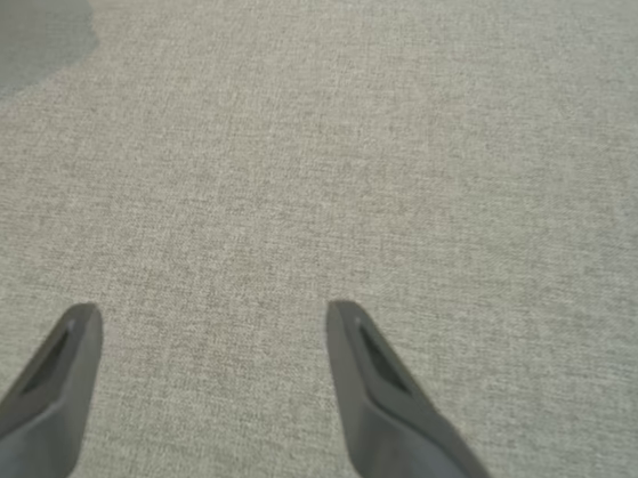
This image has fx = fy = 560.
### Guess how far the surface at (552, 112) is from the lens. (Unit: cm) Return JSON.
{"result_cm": 24.9}

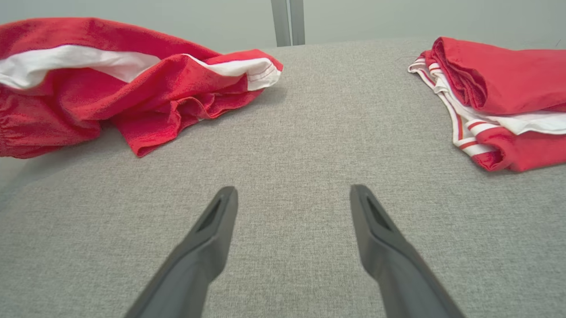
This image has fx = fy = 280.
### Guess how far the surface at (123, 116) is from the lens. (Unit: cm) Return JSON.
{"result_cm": 29.0}

